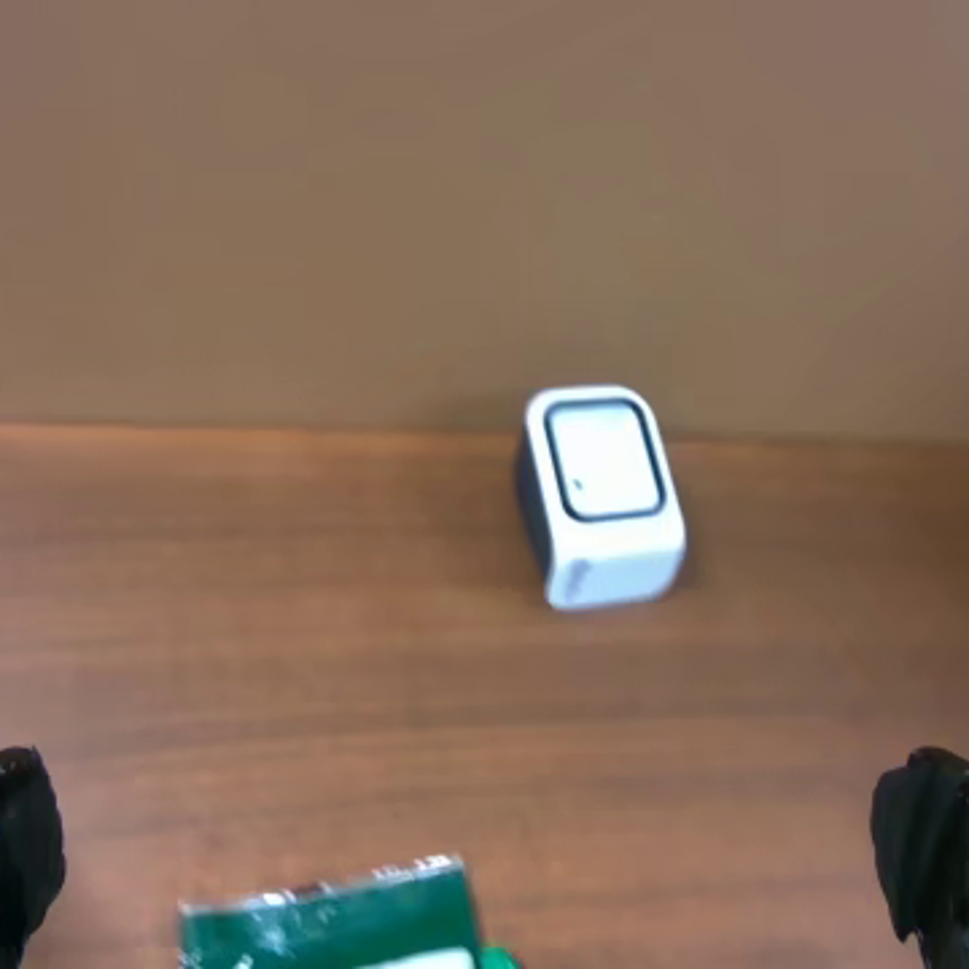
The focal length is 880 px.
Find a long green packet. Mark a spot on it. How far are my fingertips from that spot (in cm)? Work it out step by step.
Where the fingertips would meet: at (473, 795), depth ≈ 9.5 cm
Long green packet: at (391, 919), depth ≈ 42.5 cm
Ahead = object depth - fingertip depth = 42.5 - 9.5 = 33.0 cm
Right of the fingertips ≈ -4.3 cm
Down from the fingertips ≈ 17.7 cm
Straight-line distance = √(ahead² + right² + down²) = √(33.0² + (-4.3)² + 17.7²) = 37.7 cm
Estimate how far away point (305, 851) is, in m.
0.446
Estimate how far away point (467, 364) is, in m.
0.604
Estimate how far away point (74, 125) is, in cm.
44.3
